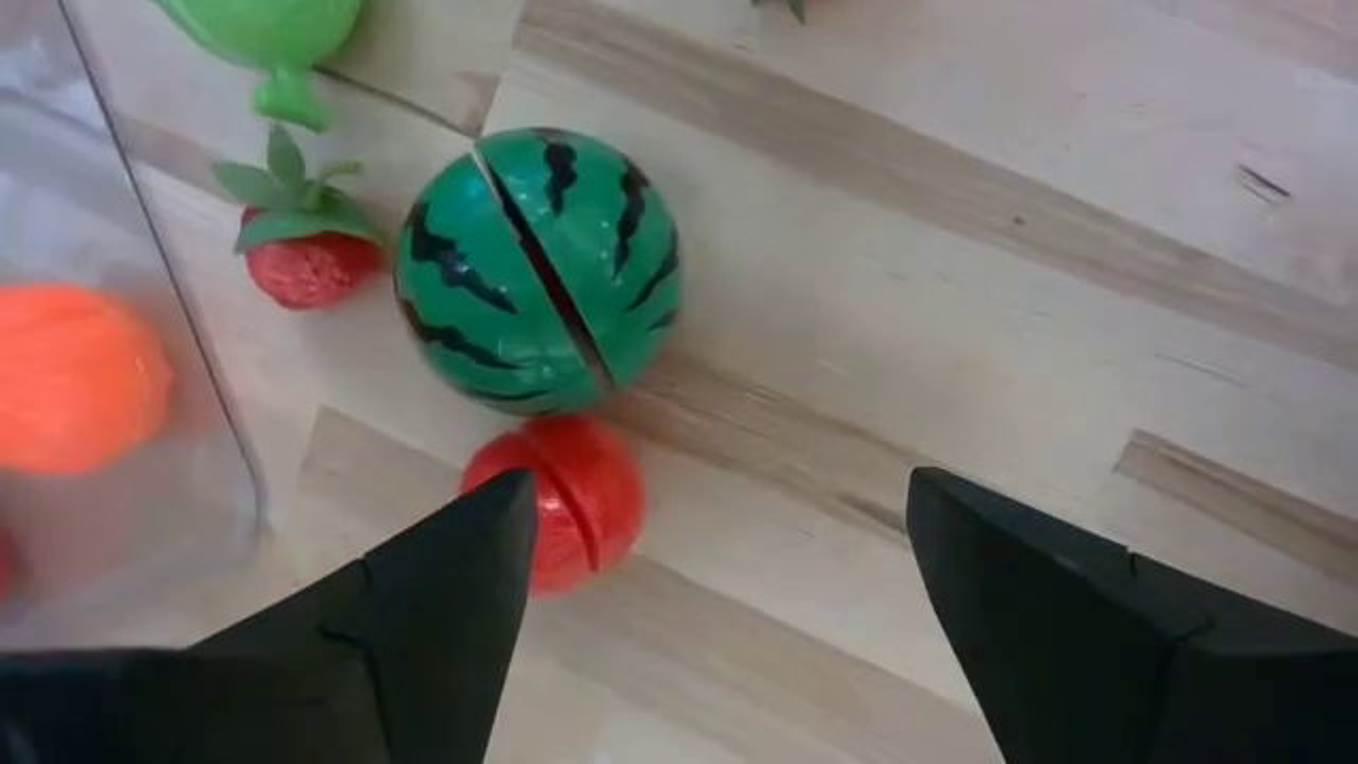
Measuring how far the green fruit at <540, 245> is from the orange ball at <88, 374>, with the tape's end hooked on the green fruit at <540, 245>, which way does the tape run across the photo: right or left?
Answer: left
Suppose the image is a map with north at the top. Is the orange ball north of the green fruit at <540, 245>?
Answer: no
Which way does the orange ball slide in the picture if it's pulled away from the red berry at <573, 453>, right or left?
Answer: left
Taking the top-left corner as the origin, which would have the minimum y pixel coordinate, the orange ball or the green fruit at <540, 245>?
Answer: the green fruit
